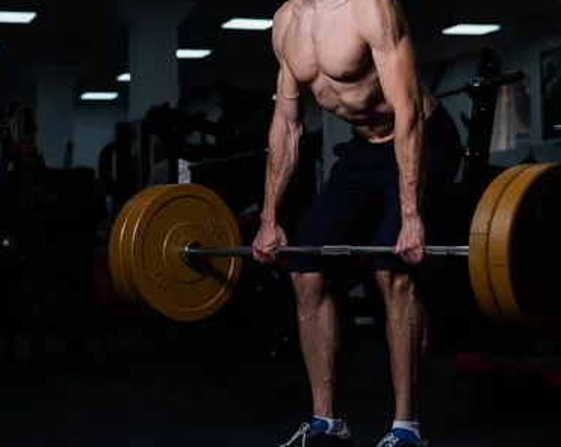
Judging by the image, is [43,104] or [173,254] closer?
[173,254]

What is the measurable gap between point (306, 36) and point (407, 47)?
25 cm

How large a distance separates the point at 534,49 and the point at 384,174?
35.9ft

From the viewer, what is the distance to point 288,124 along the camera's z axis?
287 centimetres

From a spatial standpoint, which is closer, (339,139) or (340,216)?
(340,216)

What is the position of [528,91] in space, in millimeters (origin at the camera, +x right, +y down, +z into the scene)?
(2721, -1453, 13393)

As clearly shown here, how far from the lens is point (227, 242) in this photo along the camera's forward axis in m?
3.06

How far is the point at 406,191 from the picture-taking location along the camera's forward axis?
255 centimetres

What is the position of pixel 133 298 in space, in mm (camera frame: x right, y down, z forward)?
(-349, 178, 2900)

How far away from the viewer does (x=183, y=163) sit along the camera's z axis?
17.4 feet

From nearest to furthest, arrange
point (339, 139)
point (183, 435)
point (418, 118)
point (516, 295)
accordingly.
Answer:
point (516, 295)
point (418, 118)
point (183, 435)
point (339, 139)

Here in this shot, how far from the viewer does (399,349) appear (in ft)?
8.60

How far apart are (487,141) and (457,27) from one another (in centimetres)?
899

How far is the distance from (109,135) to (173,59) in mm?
8349

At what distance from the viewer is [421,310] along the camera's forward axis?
2652mm

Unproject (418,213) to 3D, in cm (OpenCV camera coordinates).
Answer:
(28, -2, 253)

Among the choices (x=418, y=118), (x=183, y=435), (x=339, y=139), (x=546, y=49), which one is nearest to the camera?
(x=418, y=118)

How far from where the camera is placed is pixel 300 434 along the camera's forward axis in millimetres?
2743

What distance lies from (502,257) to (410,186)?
48 cm

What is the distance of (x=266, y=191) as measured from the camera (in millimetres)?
2900

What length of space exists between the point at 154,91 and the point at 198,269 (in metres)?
7.36

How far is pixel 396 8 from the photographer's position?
2.60 metres
